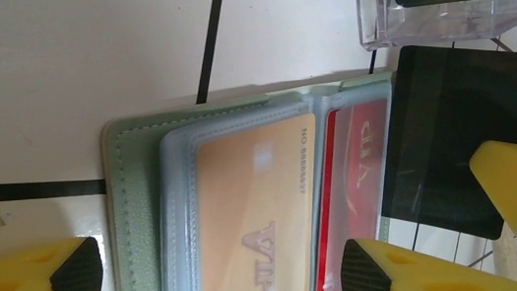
To shift a digital zoom from framing the tan-orange card at [252, 210] to framing the red VIP card at [363, 171], which horizontal direction must the view pan in the image, left or right?
[a] left
[b] right
Answer: [b]
To place a caption next to the red VIP card at [363, 171] outside the gap between the red VIP card at [363, 171] and the gripper, should it sit to the left or right of the red VIP card at [363, 171]?
[a] right
[b] left
Answer: [a]
Which half of the photo would you search to find the part of the sage-green folding card holder at [131, 210], right or left?
[a] right
[b] left
Answer: [b]
